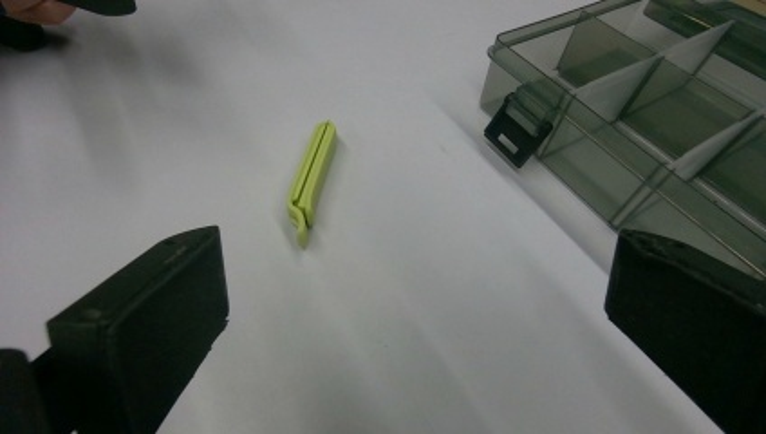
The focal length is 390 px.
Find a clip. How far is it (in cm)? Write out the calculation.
Location: (311, 176)
Opposite edges: (294, 177), (322, 185)
Span in pixels = sqrt((322 - 294)**2 + (185 - 177)**2) = 29 px
Physical span ~ 1.3 cm
Distance = focal length * physical span / span in pixels = 390 * 1.3 / 29 = 17.5 cm
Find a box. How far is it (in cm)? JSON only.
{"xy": [653, 118], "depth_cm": 20.1}
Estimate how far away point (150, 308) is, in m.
0.062
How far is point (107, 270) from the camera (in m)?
0.156
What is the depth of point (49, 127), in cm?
20.0
